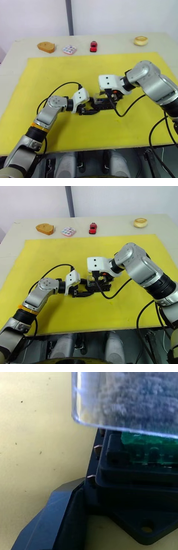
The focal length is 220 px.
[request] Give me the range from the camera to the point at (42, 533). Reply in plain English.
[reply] From where the picture was taken, the point at (42, 533) is about 2.5 inches away.
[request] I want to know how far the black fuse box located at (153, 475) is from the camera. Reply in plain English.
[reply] The depth of the black fuse box located at (153, 475) is 2.8 inches.
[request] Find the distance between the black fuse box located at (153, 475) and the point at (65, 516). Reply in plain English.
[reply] Measured in 3D, the distance from the black fuse box located at (153, 475) to the point at (65, 516) is 1.2 inches.
